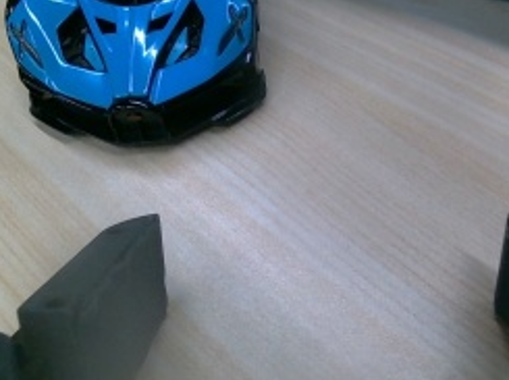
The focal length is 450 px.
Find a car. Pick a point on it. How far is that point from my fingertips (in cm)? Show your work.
Where the fingertips would meet: at (327, 248), depth: about 11.2 cm
Car: at (131, 34), depth: about 11.9 cm
Ahead = object depth - fingertip depth = 11.9 - 11.2 = 0.7 cm
Right of the fingertips: about -5.1 cm
Down from the fingertips: about -5.6 cm
Straight-line distance = sqrt(ahead^2 + right^2 + down^2) = sqrt(0.7^2 + (-5.1)^2 + (-5.6)^2) = 7.6 cm
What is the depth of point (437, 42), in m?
0.15
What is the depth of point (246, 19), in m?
0.12
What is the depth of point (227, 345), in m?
0.10
